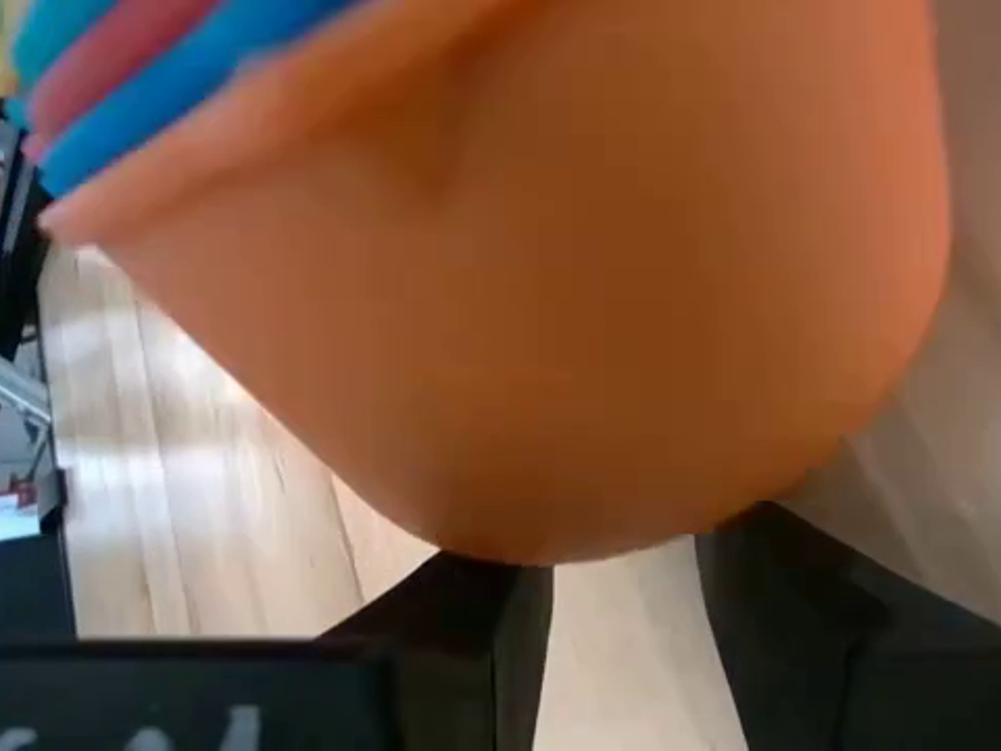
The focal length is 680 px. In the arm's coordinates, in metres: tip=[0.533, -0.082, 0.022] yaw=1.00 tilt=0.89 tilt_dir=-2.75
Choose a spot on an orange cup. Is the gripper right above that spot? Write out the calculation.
Orange cup: at (536, 230)
Where the gripper would land: (630, 494)
Error right in the image ≈ 0.035 m, ignoring height (the point only appears left of the landing spot because of the viewpoint)
Error up in the image ≈ 0.023 m
Image right, in the arm's axes = (cos(yaw), sin(yaw)) = (cos(1.00), sin(1.00)) = (0.540, 0.841)
Image up, in the arm's axes = (-sin(yaw), cos(yaw)) = (-0.841, 0.540)
Move = error right · image right + error up · image up = 0.035 · (0.540, 0.841) + 0.023 · (-0.841, 0.540) = (0.000, 0.042) m
Target = tip + move = (0.533, -0.082) + (0.000, 0.042) = (0.533, -0.040) m
Distance to move = √(0.000² + 0.042²) = 0.042 m
Lined up (within 0.02 m)? 0.042 ≥ 0.02, so no
